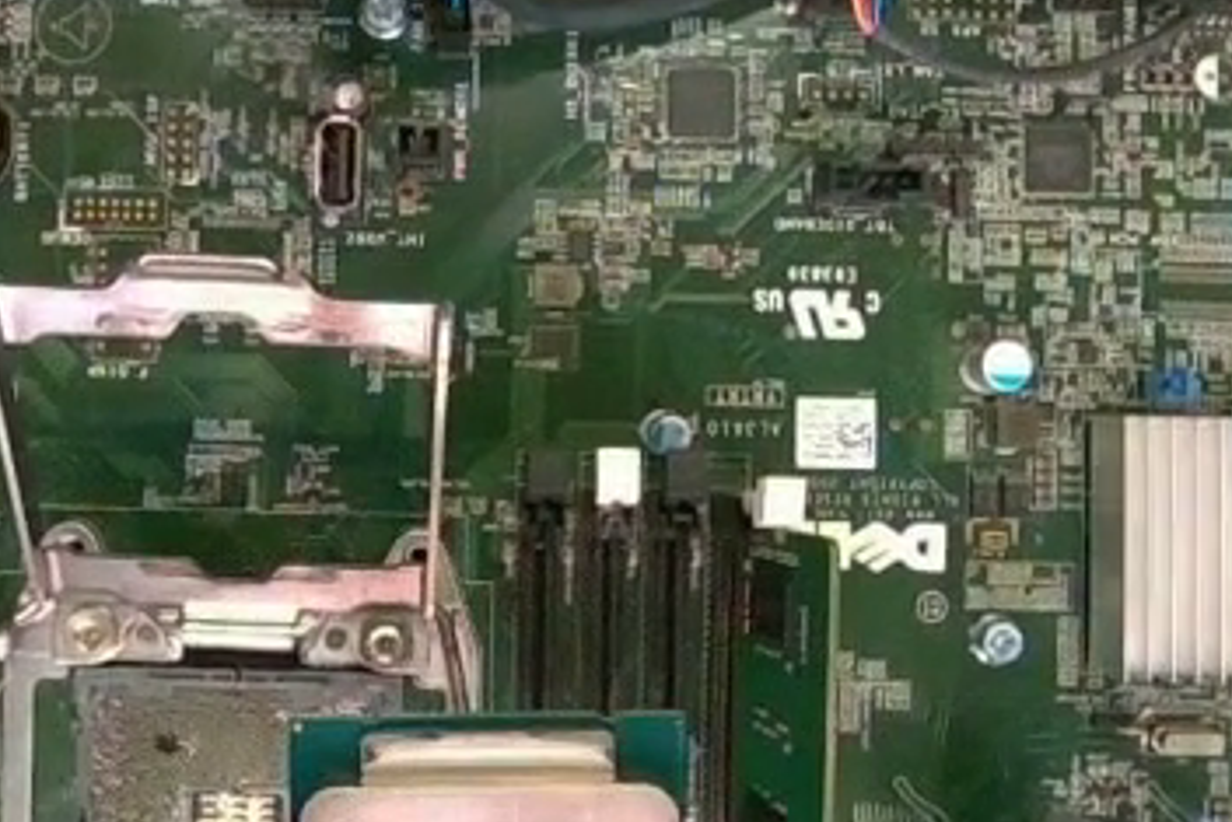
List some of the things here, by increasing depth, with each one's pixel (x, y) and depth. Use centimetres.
1. black memory slot: [624, 536]; 21.7 cm
2. black memory slot: [540, 606]; 21.9 cm

